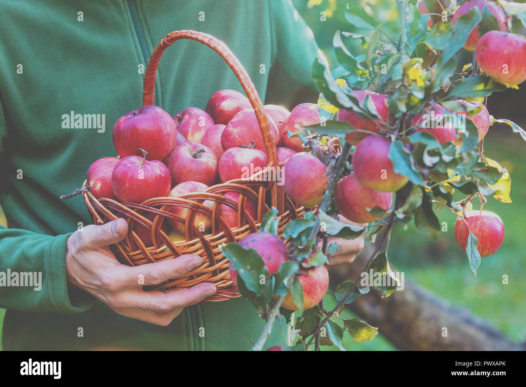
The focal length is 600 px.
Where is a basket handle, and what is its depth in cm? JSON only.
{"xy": [232, 64], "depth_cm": 71.6}
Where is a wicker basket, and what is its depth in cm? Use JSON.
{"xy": [196, 201], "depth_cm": 71.2}
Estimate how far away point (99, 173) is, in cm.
79.4
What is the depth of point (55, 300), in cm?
78.2
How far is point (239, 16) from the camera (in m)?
1.073
